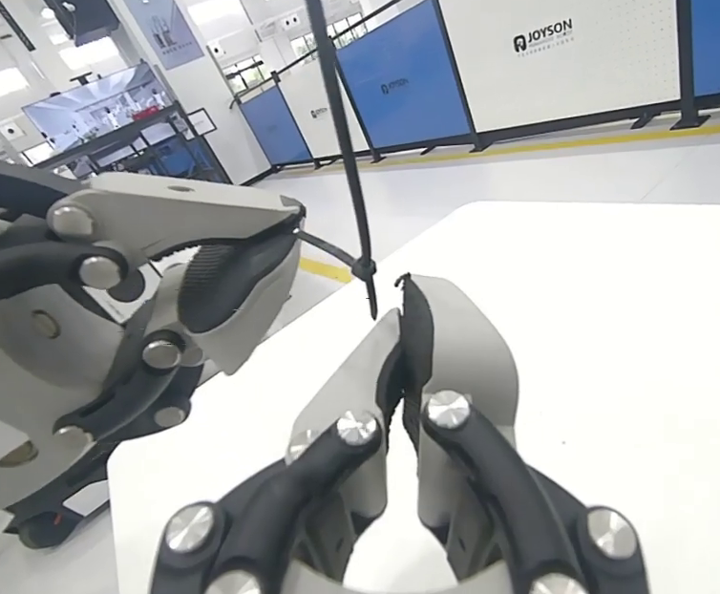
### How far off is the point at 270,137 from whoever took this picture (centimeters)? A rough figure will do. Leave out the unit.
524

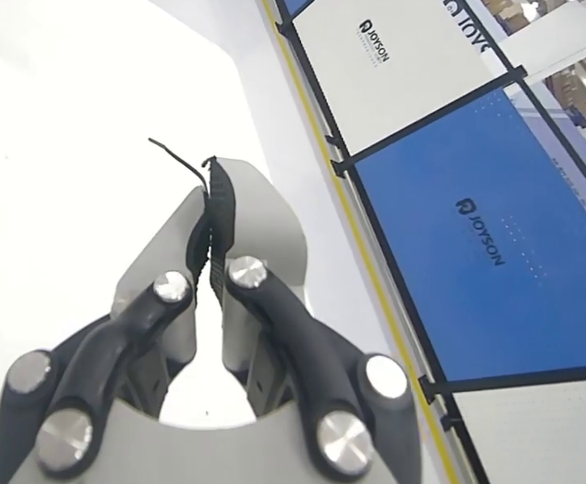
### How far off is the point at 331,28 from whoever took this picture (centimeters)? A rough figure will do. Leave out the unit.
268

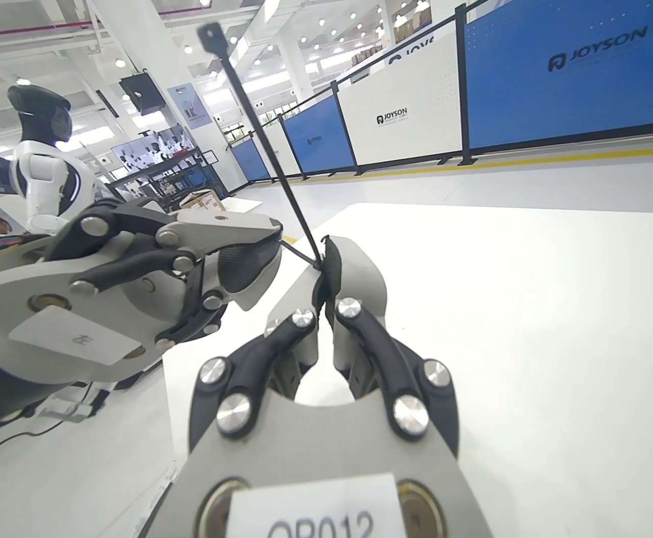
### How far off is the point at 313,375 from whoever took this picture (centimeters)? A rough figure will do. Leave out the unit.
27

